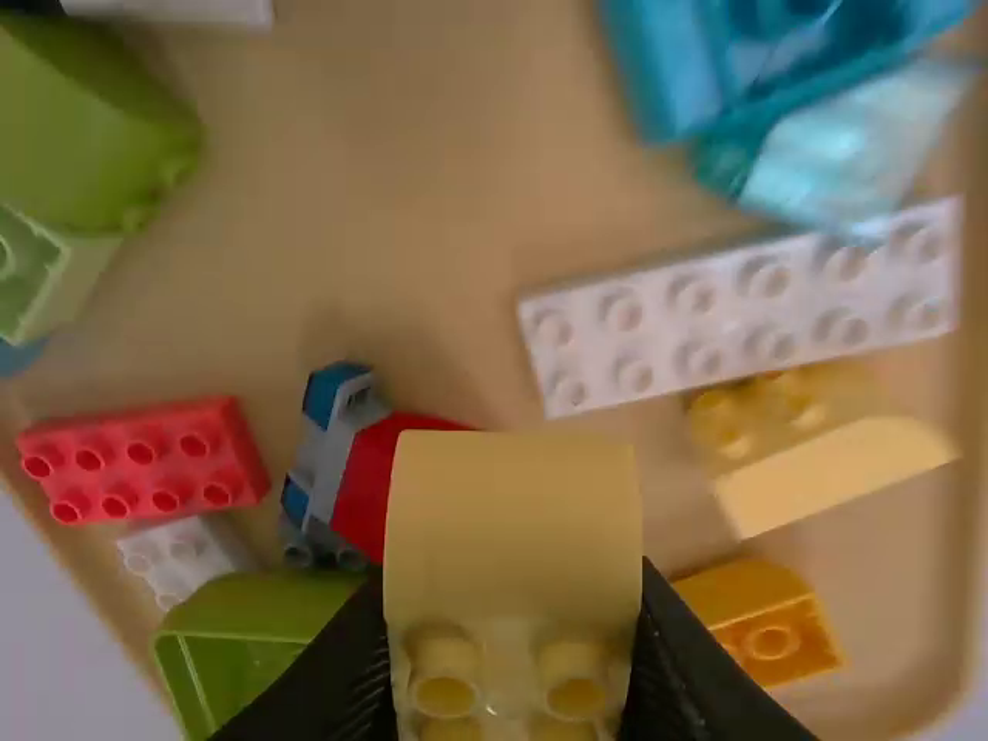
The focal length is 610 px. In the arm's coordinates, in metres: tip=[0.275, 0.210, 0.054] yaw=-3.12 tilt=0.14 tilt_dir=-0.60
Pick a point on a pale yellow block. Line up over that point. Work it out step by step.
Pale yellow block: pixel (511, 534)
Where the gripper would land: (510, 595)
Gap right in the image ≈ 0.001 m
Gap up in the image ≈ 0.020 m
Image right, in the arm's axes = (cos(yaw), sin(yaw)) = (cos(-3.12), sin(-3.12)) = (-1.000, -0.022)
Image up, in the arm's axes = (-sin(yaw), cos(yaw)) = (0.022, -1.000)
Move = gap right * image right + gap up * image up = 0.001 * (-1.000, -0.022) + 0.020 * (0.022, -1.000) = (-0.001, -0.020) m
Target = tip + move = (0.275, 0.210) + (-0.001, -0.020) = (0.274, 0.190) m
Length of the move = sqrt((-0.001)^2 + (-0.020)^2) = 0.02002 m
Lined up before the move (within 0.02 m)? 0.02002 >= 0.02, so no
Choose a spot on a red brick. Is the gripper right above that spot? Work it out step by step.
Red brick: pixel (145, 462)
Where the gripper would land: (510, 595)
Gap right in the image ≈ -0.113 m
Gap up in the image ≈ -0.019 m, ignoring height (the point only appears above the landing spot because of the viewpoint)
Image right, in the arm's axes = (cos(yaw), sin(yaw)) = (cos(-3.12), sin(-3.12)) = (-1.000, -0.022)
Image up, in the arm's axes = (-sin(yaw), cos(yaw)) = (0.022, -1.000)
Move = gap right * image right + gap up * image up = -0.113 * (-1.000, -0.022) + (-0.019) * (0.022, -1.000) = (0.113, 0.021) m
Target = tip + move = (0.275, 0.210) + (0.113, 0.021) = (0.388, 0.231) m
Length of the move = sqrt(0.113^2 + 0.021^2) = 0.115 m
Lined up (within 0.02 m)? 0.115 >= 0.02, so no
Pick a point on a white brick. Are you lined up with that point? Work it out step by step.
White brick: pixel (741, 311)
Where the gripper would land: (510, 595)
Gap right in the image ≈ 0.049 m
Gap up in the image ≈ 0.028 m
Image right, in the arm's axes = (cos(yaw), sin(yaw)) = (cos(-3.12), sin(-3.12)) = (-1.000, -0.022)
Image up, in the arm's axes = (-sin(yaw), cos(yaw)) = (0.022, -1.000)
Move = gap right * image right + gap up * image up = 0.049 * (-1.000, -0.022) + 0.028 * (0.022, -1.000) = (-0.048, -0.029) m
Target = tip + move = (0.275, 0.210) + (-0.048, -0.029) = (0.227, 0.181) m
Length of the move = sqrt((-0.048)^2 + (-0.029)^2) = 0.056 m
Lined up (within 0.02 m)? 0.056 >= 0.02, so no
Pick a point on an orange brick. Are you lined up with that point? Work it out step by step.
Orange brick: pixel (766, 621)
Where the gripper would land: (510, 595)
Gap right in the image ≈ 0.067 m
Gap up in the image ≈ -0.062 m
Image right, in the arm's axes = (cos(yaw), sin(yaw)) = (cos(-3.12), sin(-3.12)) = (-1.000, -0.022)
Image up, in the arm's axes = (-sin(yaw), cos(yaw)) = (0.022, -1.000)
Move = gap right * image right + gap up * image up = 0.067 * (-1.000, -0.022) + (-0.062) * (0.022, -1.000) = (-0.068, 0.061) m
Target = tip + move = (0.275, 0.210) + (-0.068, 0.061) = (0.207, 0.271) m
Length of the move = sqrt((-0.068)^2 + 0.061^2) = 0.091 m
Lined up (within 0.02 m)? 0.091 >= 0.02, so no
